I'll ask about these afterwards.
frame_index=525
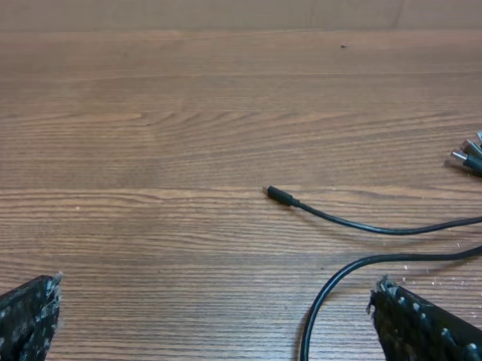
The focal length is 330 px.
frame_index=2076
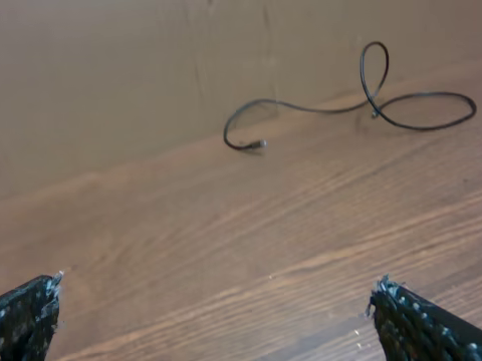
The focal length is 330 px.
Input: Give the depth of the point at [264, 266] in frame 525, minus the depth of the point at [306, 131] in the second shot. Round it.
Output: -0.34 meters
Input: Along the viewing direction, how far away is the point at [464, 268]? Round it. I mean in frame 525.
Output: 0.26 meters
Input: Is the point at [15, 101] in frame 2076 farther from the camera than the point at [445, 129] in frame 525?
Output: yes
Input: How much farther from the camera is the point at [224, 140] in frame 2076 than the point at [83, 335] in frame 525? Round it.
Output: 0.40 meters
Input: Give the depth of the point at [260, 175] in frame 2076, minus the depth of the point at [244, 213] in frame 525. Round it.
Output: 0.20 meters
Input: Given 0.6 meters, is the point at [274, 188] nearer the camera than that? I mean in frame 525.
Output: yes
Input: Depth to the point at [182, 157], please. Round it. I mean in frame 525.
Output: 0.33 meters
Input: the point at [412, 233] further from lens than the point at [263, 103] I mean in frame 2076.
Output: no
